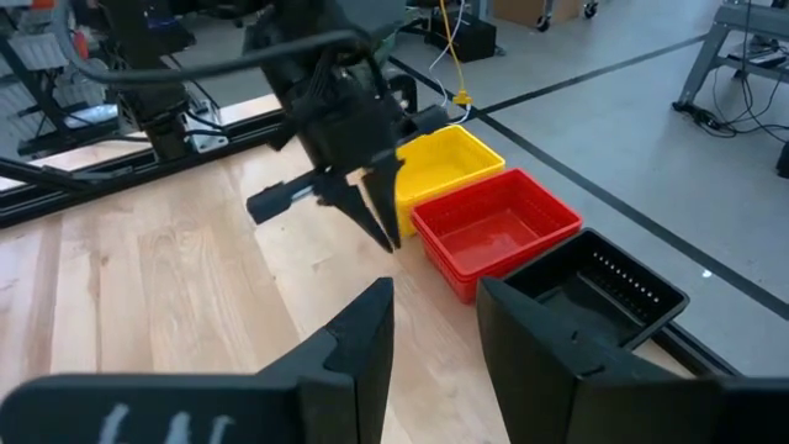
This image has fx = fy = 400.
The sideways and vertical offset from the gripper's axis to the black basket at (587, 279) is 19.4 centimetres to the right and 14.9 centimetres down.
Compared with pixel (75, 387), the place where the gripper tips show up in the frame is higher.
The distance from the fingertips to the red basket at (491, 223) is 40.9 centimetres.
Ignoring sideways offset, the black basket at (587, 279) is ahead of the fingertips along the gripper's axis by 28.5 centimetres.
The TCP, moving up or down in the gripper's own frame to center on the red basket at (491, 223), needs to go 11.9 centimetres down.
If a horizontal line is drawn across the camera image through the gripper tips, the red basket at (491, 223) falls above it.
